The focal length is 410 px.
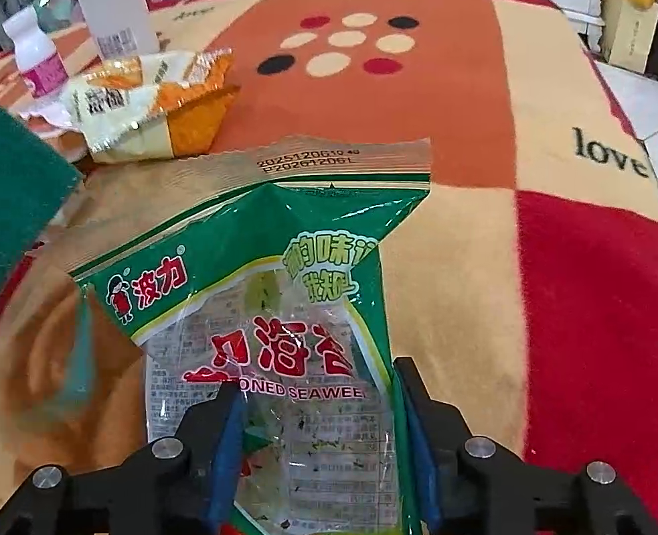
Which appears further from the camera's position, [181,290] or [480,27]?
[480,27]

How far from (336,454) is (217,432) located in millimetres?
29

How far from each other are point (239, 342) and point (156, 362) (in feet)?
0.09

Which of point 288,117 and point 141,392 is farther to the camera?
point 288,117

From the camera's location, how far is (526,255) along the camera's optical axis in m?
0.17

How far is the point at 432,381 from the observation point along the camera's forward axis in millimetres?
140

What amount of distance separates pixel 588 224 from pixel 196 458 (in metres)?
0.19

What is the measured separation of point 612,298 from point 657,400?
5.0 centimetres

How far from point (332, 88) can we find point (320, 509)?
0.24 meters

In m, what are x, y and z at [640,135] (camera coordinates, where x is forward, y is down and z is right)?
(0.959, -0.404, 0.968)

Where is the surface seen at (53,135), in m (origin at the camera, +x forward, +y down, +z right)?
(0.221, -0.088, -0.183)

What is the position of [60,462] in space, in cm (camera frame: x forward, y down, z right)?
(13.0, 8.1, -11.0)

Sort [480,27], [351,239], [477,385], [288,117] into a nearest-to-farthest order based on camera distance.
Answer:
[351,239] < [477,385] < [288,117] < [480,27]

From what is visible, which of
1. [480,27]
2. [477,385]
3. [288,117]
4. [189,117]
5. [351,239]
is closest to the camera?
[351,239]

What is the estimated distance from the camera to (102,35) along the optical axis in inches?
12.14

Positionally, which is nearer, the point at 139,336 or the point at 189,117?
the point at 139,336

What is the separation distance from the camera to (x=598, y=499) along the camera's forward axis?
0.06 meters

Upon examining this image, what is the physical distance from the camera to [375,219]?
0.329ft

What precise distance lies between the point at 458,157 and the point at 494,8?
0.27 metres

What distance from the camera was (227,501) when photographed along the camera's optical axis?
72 millimetres

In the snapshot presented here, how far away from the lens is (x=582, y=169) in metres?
0.19

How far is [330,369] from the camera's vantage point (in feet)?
0.32

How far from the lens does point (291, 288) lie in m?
0.10
